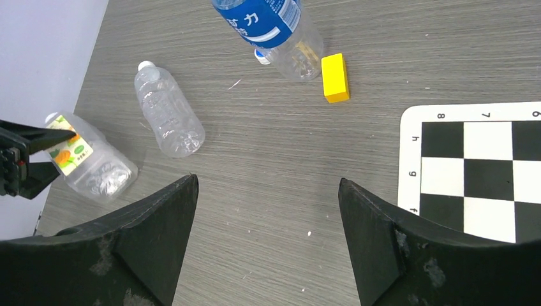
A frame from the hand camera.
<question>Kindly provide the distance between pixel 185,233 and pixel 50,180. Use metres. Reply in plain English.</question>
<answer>The estimated distance from pixel 50,180 to pixel 185,233 is 0.433 metres.</answer>
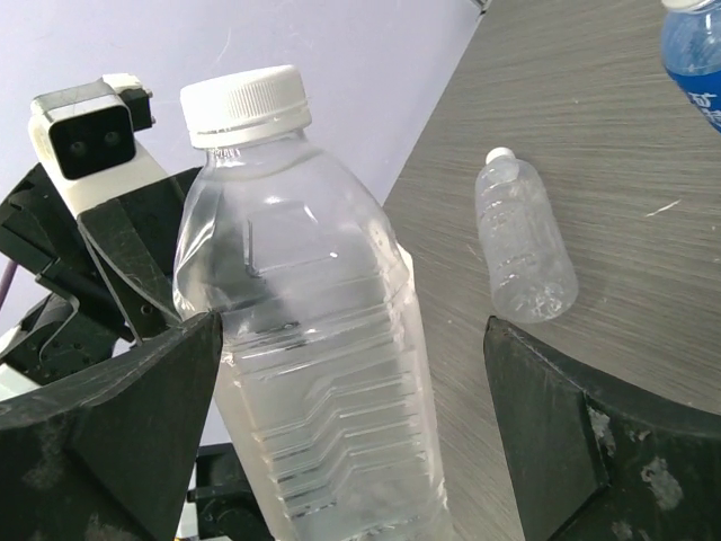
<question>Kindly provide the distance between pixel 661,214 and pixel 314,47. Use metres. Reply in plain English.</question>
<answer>The estimated distance from pixel 314,47 to pixel 661,214 is 0.547 metres.</answer>
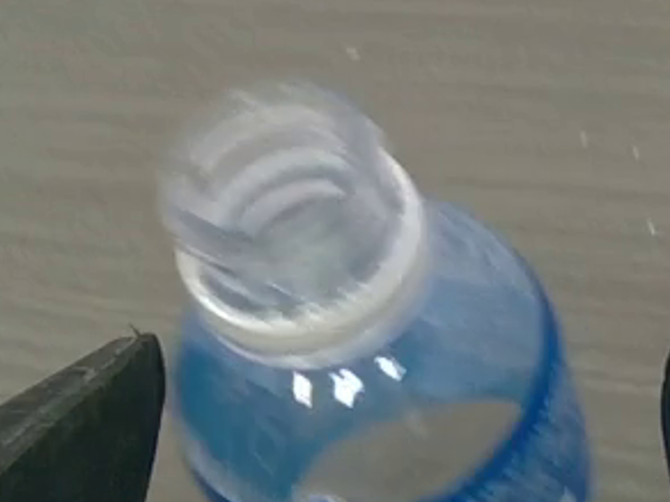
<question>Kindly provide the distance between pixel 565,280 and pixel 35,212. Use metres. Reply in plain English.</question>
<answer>The estimated distance from pixel 35,212 to pixel 565,280 is 0.215 metres.</answer>
